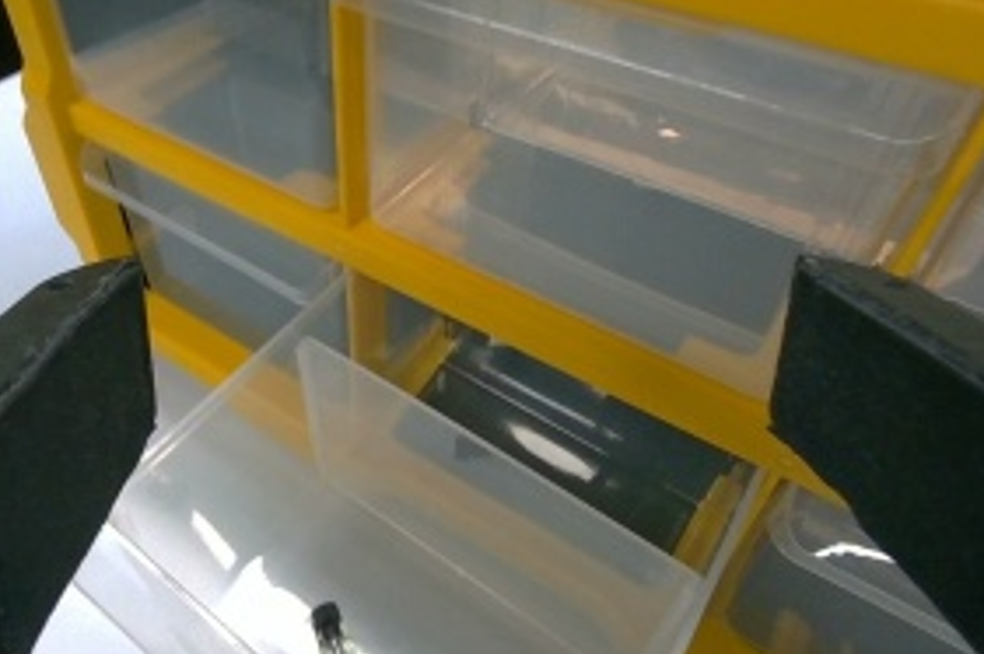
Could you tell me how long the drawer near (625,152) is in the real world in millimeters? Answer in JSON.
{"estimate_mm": 114}

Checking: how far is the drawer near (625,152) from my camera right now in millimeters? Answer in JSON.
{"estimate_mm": 157}

